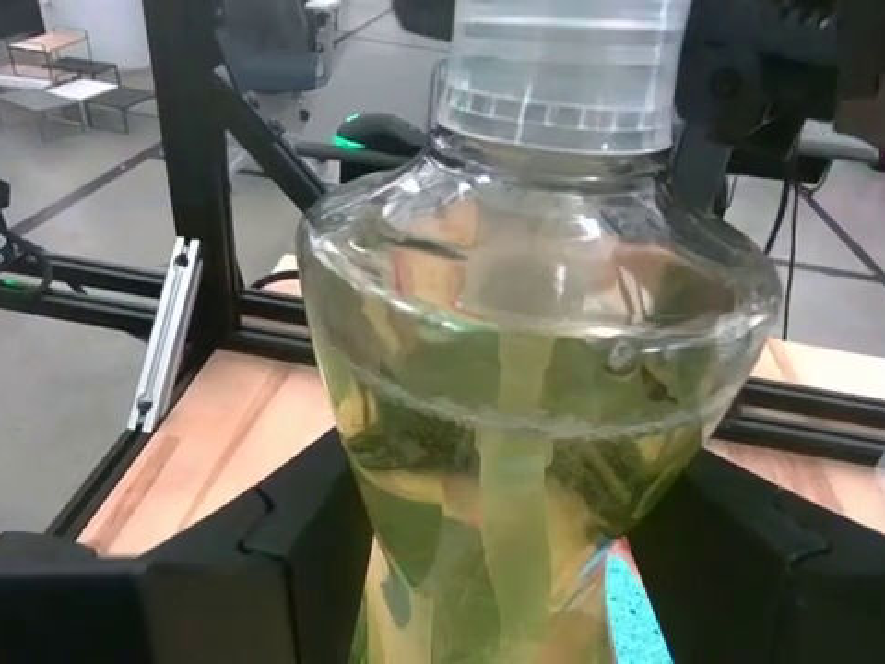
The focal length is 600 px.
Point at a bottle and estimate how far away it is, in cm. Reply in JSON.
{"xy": [542, 307], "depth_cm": 7.0}
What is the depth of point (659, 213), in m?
0.078
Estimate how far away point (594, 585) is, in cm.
8.9
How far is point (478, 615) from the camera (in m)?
0.086
